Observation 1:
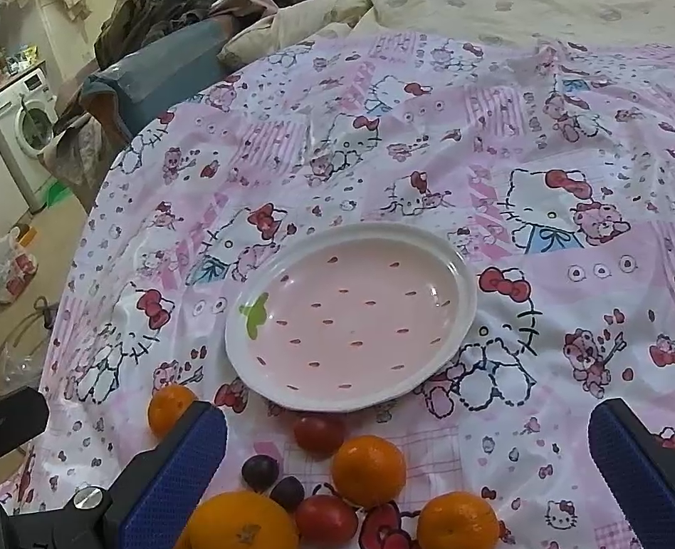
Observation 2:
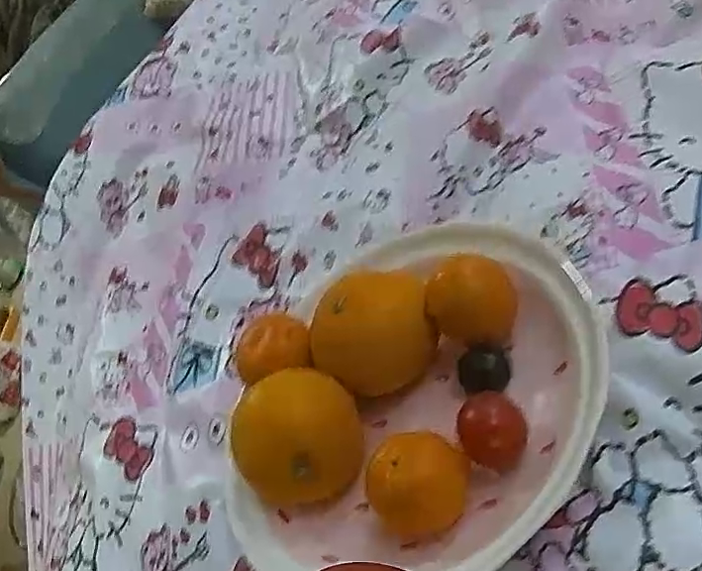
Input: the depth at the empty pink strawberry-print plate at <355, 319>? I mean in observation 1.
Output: 359 millimetres
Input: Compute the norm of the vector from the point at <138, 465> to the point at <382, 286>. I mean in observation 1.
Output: 307 millimetres
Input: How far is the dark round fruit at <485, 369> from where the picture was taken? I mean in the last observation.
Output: 265 millimetres
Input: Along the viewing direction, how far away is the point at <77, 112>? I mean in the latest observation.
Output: 589 millimetres
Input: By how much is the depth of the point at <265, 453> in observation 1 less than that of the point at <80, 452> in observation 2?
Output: 105 millimetres
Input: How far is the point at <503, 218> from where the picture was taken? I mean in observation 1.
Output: 395 millimetres
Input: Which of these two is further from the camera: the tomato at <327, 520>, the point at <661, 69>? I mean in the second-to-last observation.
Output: The point at <661, 69>
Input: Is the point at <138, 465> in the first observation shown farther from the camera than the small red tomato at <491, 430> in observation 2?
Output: No
